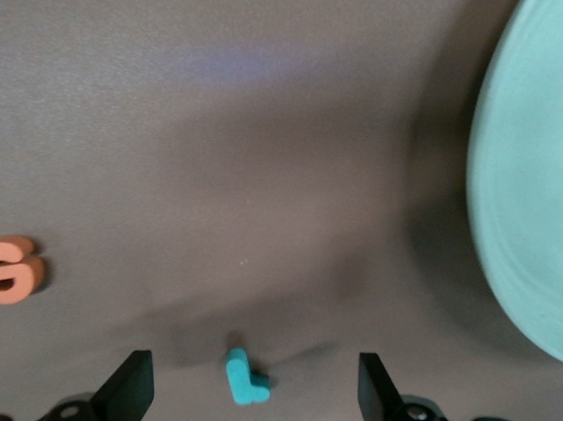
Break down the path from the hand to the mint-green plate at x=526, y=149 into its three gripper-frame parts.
10.3 cm right, then 9.2 cm up, then 1.5 cm back

